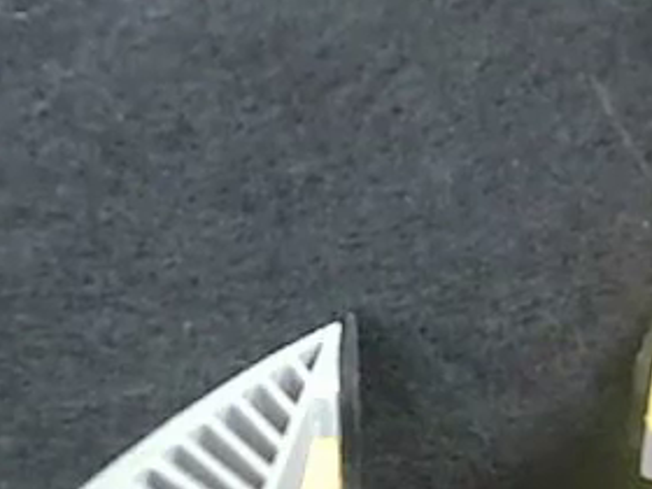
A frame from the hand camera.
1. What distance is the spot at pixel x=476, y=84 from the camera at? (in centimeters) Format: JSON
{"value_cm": 12.9}
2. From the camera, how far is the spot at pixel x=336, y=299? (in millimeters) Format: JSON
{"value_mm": 142}
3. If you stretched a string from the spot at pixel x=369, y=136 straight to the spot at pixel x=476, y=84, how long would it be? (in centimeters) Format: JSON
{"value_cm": 1.5}
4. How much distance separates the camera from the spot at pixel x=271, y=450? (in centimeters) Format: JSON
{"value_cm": 10.9}
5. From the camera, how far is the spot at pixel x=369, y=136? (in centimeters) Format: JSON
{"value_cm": 13.4}
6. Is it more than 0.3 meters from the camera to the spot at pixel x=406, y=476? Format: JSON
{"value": false}
